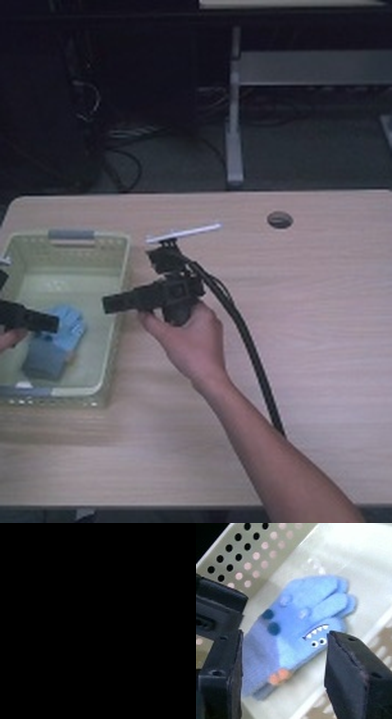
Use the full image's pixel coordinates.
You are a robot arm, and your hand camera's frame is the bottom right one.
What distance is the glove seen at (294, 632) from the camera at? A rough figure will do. It's roughly 25 centimetres from the lens.
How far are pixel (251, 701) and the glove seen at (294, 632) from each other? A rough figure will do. 8 centimetres or so.
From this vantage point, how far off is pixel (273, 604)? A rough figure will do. I'd say 28 centimetres.
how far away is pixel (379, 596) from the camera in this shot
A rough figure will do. It's 25 centimetres away.
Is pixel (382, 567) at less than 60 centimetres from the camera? yes
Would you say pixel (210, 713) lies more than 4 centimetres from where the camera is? yes
